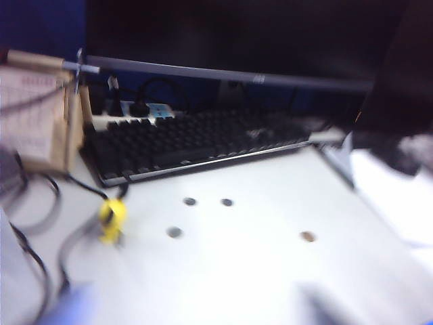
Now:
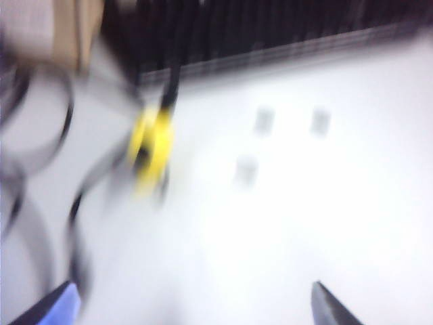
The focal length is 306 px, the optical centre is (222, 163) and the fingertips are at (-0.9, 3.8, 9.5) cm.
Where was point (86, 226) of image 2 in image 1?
[70, 265]
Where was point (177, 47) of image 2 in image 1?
[131, 163]
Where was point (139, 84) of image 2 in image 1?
[105, 185]
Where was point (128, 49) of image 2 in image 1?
[98, 165]
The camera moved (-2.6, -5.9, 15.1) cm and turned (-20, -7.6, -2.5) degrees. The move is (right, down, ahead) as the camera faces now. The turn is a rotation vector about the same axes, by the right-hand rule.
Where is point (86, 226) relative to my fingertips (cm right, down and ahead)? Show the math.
Match in image 1: (70, 265)
Lens distortion: small
With the camera's turn undone = (70, 265) rotated by (20, 7.6, 2.5) degrees = (122, 147)
Shift in y = 147 − 226 = -79 px
Pixels from centre = 147 − 163 = -16 px
Depth = (focal length × move down − pixels from centre × move ahead) ÷ shift = (306 × (-5.9) − (-16) × 15.1) ÷ (-79) = (-1805.4 − (-241.6)) ÷ (-79) = -1563.8 ÷ (-79) = 19.8 cm
Right of the camera = (x − centre x) × depth ÷ focal length = (86 − 222) × 19.8 ÷ 306 = -8.8 cm
Down from the camera = (y − centre y) × depth ÷ focal length = (226 − 163) × 19.8 ÷ 306 = 4.1 cm
From the fingertips = (right, down, depth) − fingertips = (-8.8, 4.1, 19.8) − (-0.9, 3.8, 9.5) = (-7.9, 0.3, 10.3) cm
Would the fingertips close on that exact spot? no
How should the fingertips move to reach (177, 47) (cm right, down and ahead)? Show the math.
Match in image 1: (131, 163)
Lens distortion: small
With the camera's turn undone = (131, 163) rotated by (20, 7.6, 2.5) degrees = (172, 50)
Shift in x = 172 − 177 = -5 px, too small to triangulate
Estimated depth ≈ 29.8 cm
Right of the camera = (x − centre x) × depth ÷ focal length = (177 − 222) × 29.8 ÷ 306 = -4.4 cm
Down from the camera = (y − centre y) × depth ÷ focal length = (47 − 163) × 29.8 ÷ 306 = -11.3 cm
From the fingertips = (right, down, depth) − fingertips = (-4.4, -11.3, 29.8) − (-0.9, 3.8, 9.5) = (-3.5, -15.1, 20.3) cm
Would the fingertips close on that exact spot? no
